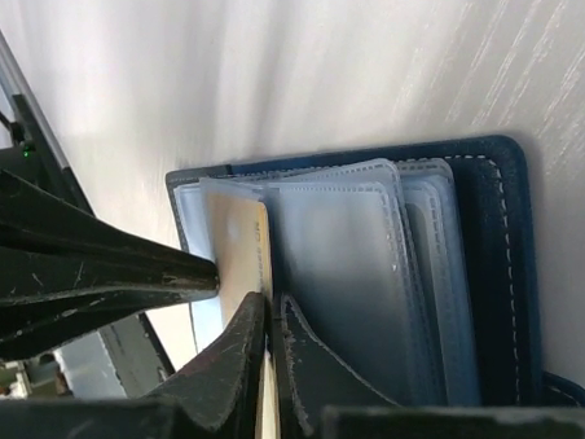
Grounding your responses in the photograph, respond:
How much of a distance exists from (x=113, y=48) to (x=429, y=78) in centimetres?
19.1

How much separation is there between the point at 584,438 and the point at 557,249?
55 mm

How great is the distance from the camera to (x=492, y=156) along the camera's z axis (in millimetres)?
86

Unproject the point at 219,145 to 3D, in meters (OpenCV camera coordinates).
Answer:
(-0.025, -0.025, 0.173)

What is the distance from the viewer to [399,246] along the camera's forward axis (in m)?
0.104

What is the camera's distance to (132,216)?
0.931 feet

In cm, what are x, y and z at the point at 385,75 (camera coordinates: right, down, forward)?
(1.9, -2.9, 10.3)

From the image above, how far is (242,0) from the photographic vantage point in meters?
0.140

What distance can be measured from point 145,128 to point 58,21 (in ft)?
0.465

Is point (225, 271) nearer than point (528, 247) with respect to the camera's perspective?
No

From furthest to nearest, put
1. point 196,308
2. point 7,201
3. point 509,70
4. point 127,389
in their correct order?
point 127,389 → point 196,308 → point 7,201 → point 509,70

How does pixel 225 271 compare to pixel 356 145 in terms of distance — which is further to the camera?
pixel 225 271

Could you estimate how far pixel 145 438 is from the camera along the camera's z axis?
3.2cm

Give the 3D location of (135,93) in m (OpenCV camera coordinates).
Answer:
(-0.072, -0.057, 0.231)

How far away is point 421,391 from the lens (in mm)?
107

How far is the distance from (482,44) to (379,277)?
0.167ft

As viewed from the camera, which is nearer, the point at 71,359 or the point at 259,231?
the point at 259,231

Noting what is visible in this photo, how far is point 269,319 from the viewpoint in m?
0.131

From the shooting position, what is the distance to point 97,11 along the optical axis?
0.246 meters

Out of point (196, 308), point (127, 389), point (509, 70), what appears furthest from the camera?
point (127, 389)

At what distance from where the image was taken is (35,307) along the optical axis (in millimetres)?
164

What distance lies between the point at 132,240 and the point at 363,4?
0.345 ft

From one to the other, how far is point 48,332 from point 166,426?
6.62 inches
